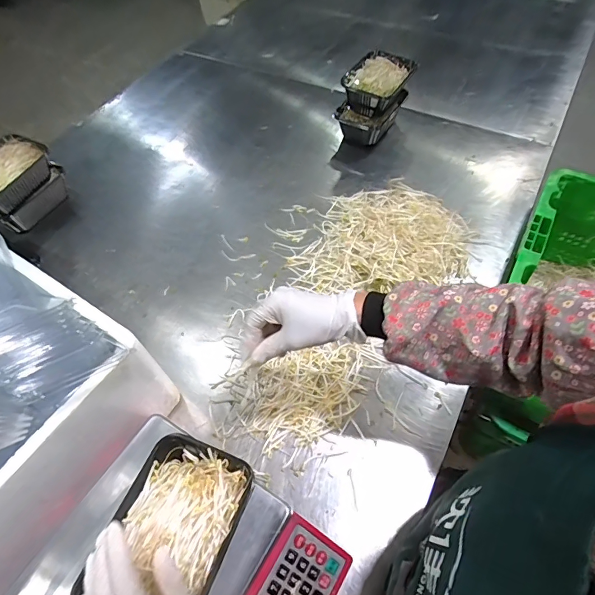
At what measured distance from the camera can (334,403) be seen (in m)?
0.635

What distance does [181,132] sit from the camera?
3.586 feet

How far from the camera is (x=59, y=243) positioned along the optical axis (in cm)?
86.5

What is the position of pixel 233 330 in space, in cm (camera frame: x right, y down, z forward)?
(-11.3, 5.9, 72.9)

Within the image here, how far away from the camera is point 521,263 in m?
0.679

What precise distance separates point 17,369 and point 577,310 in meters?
0.548

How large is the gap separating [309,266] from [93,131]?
2.392 ft

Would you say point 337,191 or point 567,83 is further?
point 567,83

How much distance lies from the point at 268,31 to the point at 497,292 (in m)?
1.333

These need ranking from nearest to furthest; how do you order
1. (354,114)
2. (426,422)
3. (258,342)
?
(258,342) → (426,422) → (354,114)

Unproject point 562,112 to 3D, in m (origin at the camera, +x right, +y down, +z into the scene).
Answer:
(0.665, -0.463, 1.026)

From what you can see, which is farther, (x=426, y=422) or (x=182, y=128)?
(x=182, y=128)

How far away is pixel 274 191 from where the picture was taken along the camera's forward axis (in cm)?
92.0

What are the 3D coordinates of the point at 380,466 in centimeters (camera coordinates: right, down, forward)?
(12.0, 24.6, 59.4)

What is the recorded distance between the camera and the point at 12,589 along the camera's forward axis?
45.5cm

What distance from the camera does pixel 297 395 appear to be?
638 millimetres

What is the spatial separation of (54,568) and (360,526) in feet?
1.217

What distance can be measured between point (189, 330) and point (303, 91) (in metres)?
0.805

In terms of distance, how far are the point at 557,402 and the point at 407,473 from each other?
272mm

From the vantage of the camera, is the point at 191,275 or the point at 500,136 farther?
the point at 500,136

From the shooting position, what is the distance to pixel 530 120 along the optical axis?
1043mm

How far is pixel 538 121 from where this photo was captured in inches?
40.81

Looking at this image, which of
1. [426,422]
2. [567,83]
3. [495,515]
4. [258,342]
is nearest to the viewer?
[495,515]
